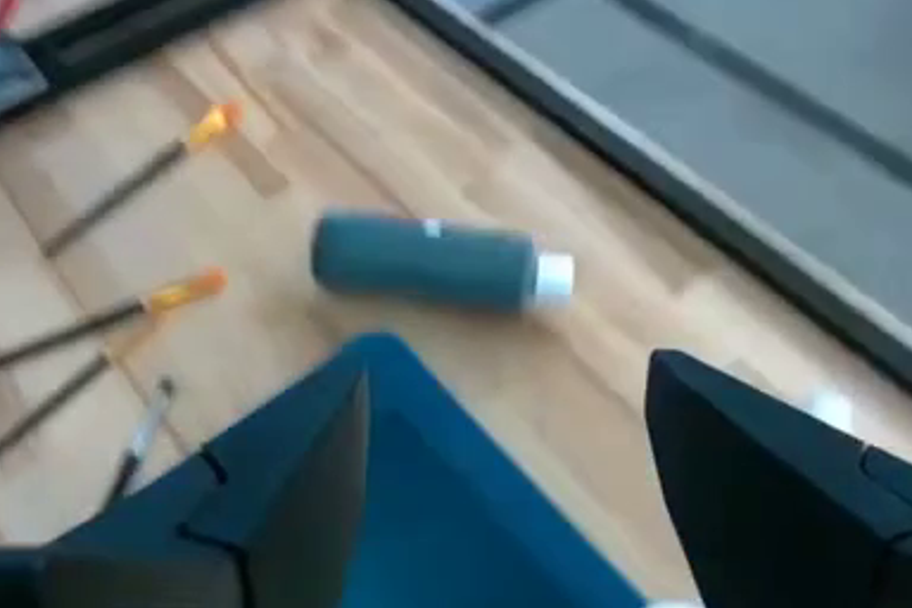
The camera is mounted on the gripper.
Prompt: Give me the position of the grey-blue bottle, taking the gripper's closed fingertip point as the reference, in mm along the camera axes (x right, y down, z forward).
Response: (-22, -16, 367)

